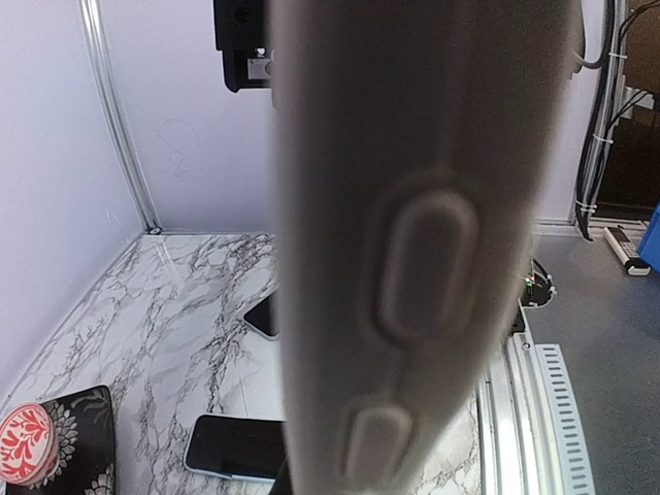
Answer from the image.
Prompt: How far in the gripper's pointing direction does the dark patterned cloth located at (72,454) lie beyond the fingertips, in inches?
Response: 4.3

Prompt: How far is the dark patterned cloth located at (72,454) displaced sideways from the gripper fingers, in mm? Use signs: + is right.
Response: -339

